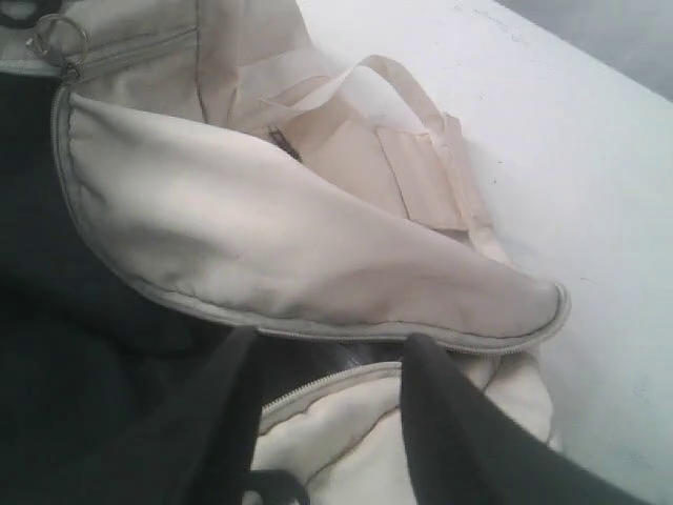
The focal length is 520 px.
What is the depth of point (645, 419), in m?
0.375
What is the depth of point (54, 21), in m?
0.337
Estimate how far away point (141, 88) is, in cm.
37.1
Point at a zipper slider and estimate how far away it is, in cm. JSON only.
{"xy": [45, 52], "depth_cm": 33.5}
